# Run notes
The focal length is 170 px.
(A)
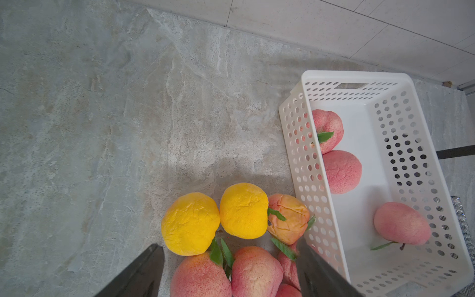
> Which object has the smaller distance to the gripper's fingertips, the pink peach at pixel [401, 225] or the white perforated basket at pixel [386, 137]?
pink peach
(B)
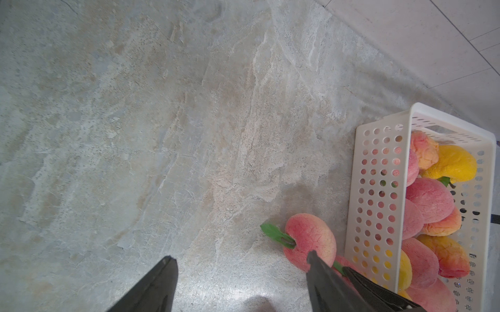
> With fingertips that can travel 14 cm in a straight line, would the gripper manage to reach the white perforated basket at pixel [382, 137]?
no
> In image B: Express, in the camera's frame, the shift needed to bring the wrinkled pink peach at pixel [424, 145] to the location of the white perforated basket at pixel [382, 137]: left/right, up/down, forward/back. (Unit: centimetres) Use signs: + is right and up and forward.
(-9.1, +0.9, -2.8)
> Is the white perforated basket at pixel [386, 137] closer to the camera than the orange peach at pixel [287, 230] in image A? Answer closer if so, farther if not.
farther
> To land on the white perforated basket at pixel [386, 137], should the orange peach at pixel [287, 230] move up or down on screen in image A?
up
